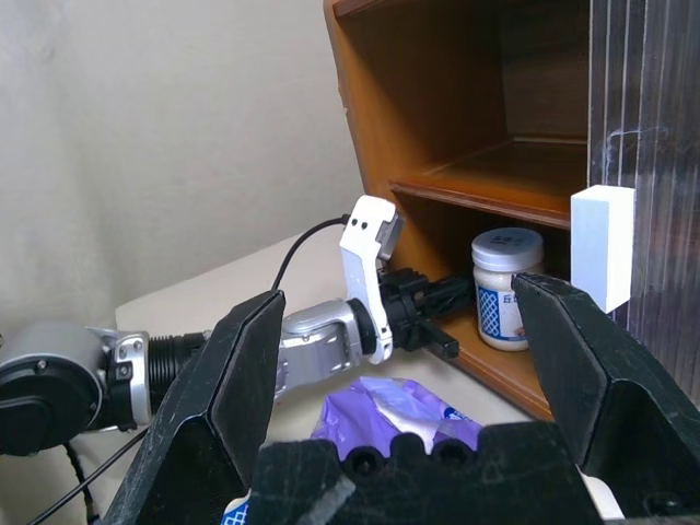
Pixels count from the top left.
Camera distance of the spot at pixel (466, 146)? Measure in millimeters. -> 433
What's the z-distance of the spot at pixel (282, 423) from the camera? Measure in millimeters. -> 344
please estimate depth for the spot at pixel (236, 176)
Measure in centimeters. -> 91.8
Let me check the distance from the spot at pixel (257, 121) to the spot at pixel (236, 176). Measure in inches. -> 4.9
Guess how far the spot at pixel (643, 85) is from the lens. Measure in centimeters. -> 18.2
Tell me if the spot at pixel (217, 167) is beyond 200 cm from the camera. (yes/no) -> no
